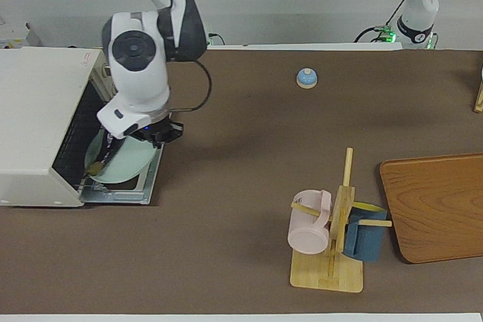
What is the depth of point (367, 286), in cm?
81.7
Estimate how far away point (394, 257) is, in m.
0.858
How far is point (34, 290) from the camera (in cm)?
80.3
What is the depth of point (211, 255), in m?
0.853
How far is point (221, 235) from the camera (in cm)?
87.8
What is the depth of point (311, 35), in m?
2.020
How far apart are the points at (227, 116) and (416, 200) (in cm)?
56.6
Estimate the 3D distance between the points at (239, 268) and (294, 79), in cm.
58.0
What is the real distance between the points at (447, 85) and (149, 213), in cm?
93.7
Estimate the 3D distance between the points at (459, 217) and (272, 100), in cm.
59.7
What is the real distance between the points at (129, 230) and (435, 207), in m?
0.745
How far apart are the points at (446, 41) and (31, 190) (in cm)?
200.7
